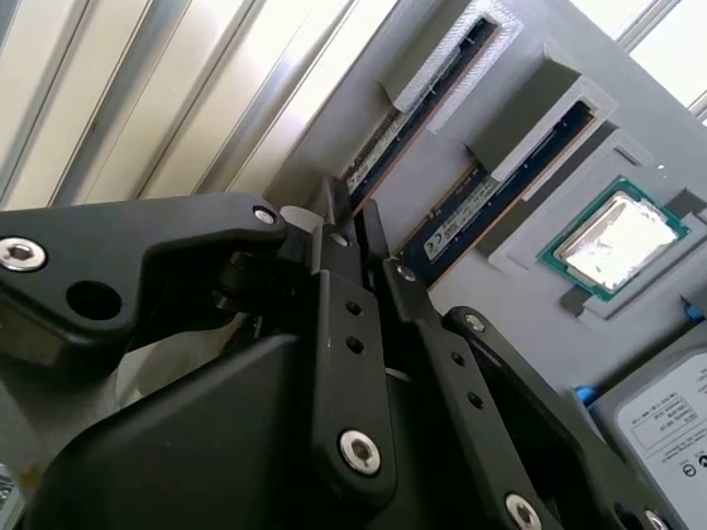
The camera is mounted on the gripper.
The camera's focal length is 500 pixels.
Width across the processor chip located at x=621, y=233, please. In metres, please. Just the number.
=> 0.036
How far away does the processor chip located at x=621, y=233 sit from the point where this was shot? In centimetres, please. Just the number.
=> 16.4
